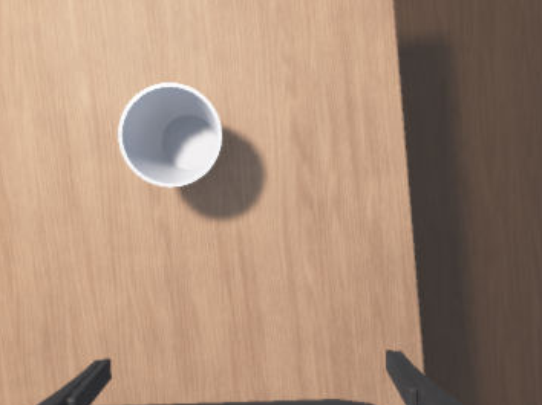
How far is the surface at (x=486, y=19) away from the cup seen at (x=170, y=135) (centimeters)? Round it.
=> Approx. 93cm
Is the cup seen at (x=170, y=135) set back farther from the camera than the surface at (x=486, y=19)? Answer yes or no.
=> No
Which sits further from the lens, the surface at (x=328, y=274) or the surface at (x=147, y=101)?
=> The surface at (x=328, y=274)
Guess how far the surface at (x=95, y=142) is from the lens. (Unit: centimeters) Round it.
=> Approx. 52cm
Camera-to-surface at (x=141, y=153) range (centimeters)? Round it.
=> Approx. 46cm
